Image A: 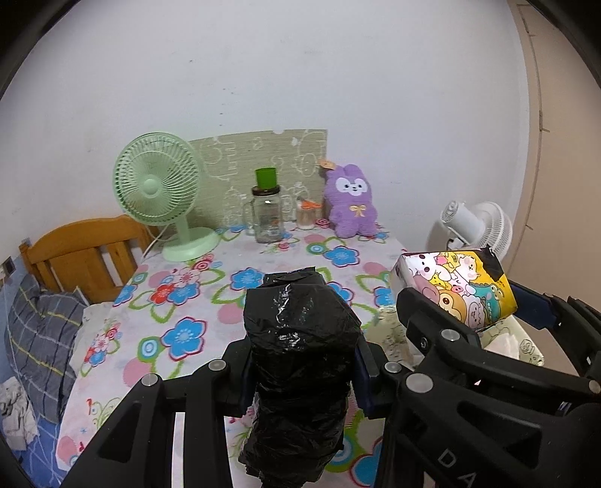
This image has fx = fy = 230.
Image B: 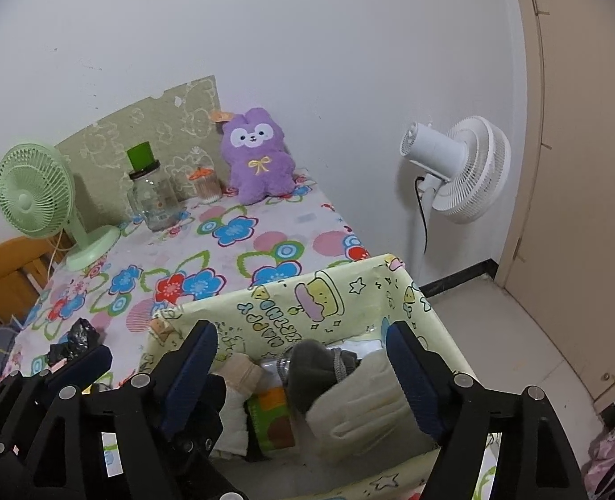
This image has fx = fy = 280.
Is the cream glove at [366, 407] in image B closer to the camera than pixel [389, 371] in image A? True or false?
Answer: False.
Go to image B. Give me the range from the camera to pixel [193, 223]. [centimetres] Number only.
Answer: 52.1
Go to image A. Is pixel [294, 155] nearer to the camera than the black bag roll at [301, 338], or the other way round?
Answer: black bag roll at [301, 338]
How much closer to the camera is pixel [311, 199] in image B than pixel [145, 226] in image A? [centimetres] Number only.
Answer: 8.3
